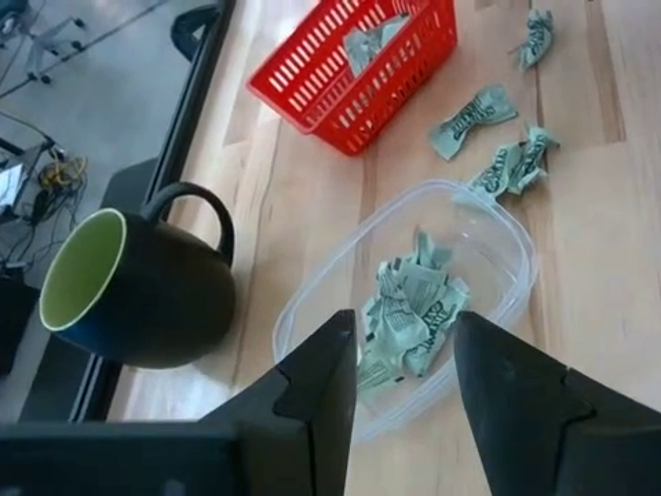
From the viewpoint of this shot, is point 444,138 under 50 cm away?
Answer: yes
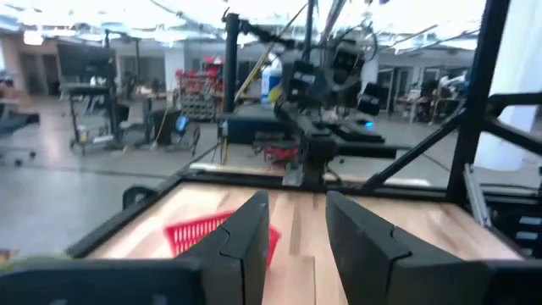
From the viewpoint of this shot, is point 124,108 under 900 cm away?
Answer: yes
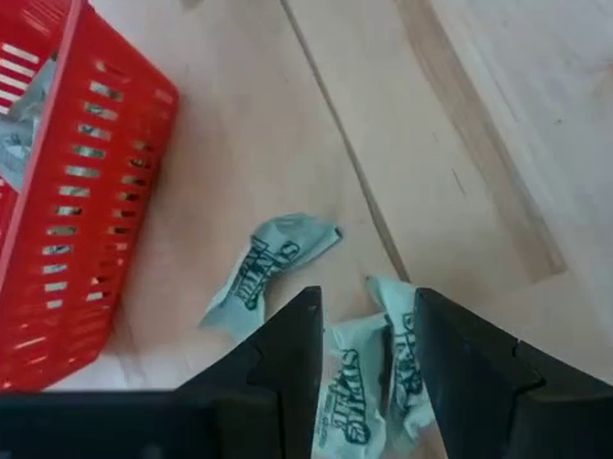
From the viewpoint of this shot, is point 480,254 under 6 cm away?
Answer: no
